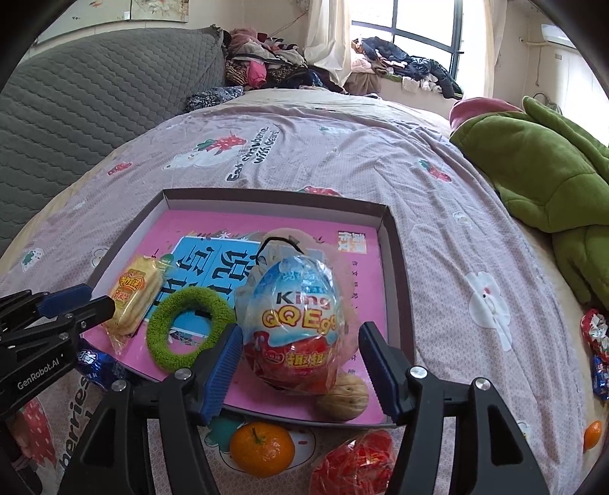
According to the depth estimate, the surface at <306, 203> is 26.3cm from the camera.
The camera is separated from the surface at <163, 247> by 23.7cm.
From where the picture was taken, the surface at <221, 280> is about 20.7cm away.
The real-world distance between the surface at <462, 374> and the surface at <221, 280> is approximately 23.0cm.
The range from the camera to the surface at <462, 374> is 14.5cm.
